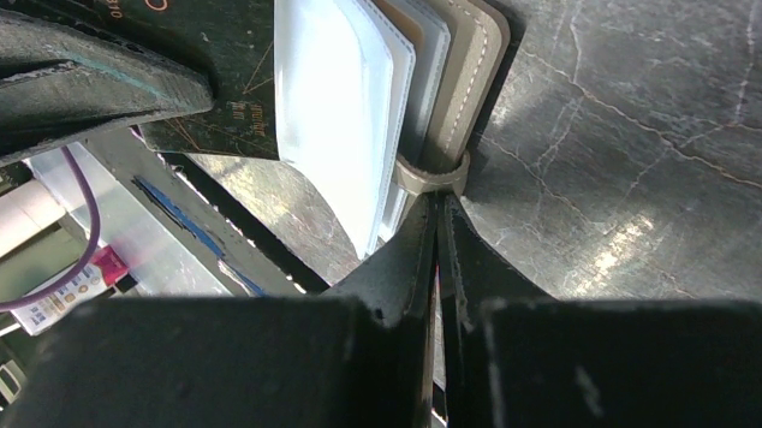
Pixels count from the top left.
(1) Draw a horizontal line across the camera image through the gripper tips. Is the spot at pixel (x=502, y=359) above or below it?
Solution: below
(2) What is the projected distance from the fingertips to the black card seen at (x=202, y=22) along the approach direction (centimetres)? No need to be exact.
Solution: 4 centimetres
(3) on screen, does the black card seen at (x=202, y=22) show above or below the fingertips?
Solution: above
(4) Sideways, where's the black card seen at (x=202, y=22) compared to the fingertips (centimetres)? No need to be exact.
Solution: 7 centimetres left
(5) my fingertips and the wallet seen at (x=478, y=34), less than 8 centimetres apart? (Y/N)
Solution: Y
